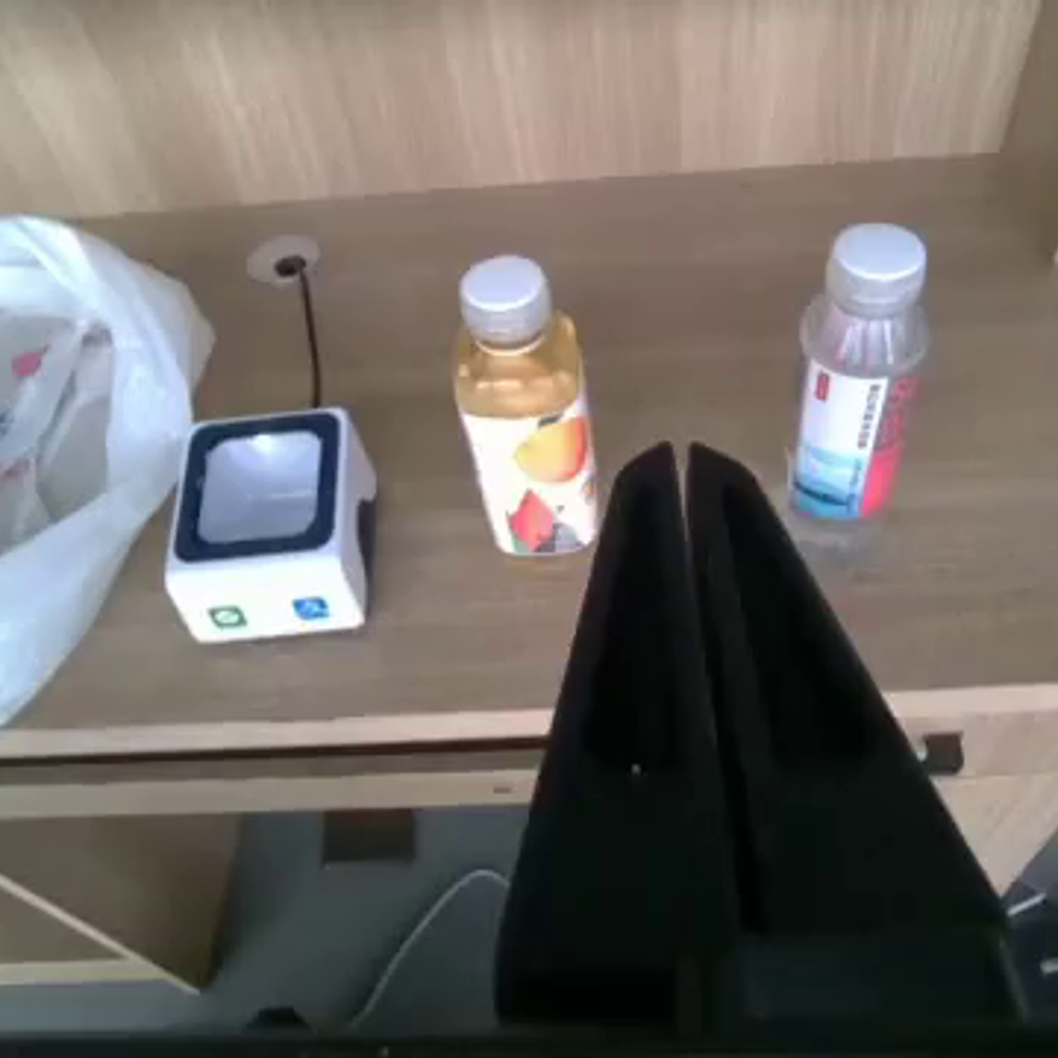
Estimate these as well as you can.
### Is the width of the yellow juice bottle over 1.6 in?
Yep.

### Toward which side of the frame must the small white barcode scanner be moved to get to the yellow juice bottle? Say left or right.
Right.

